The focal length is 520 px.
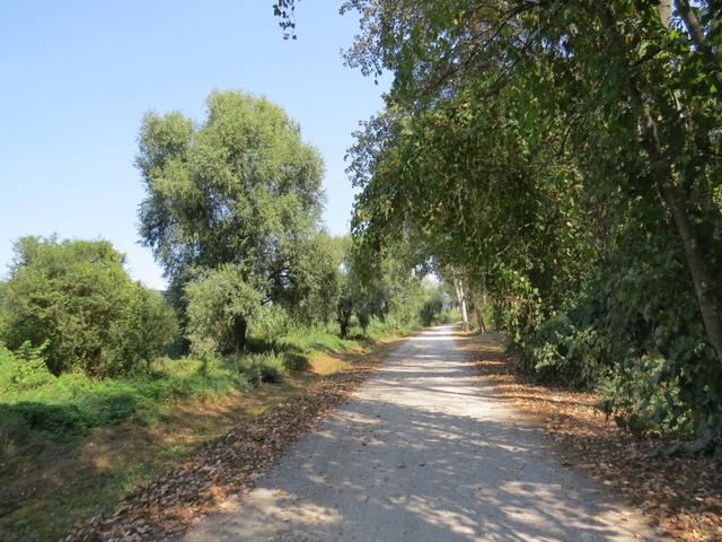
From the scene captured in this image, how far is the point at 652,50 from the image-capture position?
416cm

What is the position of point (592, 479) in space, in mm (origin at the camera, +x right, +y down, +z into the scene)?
(2535, 2276, 5676)

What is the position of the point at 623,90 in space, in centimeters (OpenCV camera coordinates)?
(214, -147, 424)

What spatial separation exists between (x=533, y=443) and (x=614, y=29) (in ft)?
18.2

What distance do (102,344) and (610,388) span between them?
46.8ft

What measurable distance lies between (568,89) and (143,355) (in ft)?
52.2

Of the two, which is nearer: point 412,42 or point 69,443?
point 412,42

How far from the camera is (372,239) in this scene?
238 inches

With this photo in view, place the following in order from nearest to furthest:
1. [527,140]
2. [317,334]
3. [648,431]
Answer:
[527,140], [648,431], [317,334]

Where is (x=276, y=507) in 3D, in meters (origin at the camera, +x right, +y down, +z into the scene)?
(-0.87, 2.45, 5.38)

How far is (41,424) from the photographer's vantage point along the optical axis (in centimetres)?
986

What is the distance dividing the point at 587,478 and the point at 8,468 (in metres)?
8.47

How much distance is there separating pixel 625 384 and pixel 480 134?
382cm

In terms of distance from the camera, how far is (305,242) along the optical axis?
73.4 ft

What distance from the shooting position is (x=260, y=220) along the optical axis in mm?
21250

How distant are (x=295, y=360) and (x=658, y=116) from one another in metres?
19.8

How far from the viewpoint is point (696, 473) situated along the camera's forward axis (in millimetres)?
5379

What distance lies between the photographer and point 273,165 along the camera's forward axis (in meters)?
21.7

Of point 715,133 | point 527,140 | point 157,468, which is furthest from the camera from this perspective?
point 157,468

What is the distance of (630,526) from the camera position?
438cm

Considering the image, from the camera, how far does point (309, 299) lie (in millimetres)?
22641

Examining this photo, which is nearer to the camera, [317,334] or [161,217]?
[161,217]

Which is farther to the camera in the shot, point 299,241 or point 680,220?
point 299,241
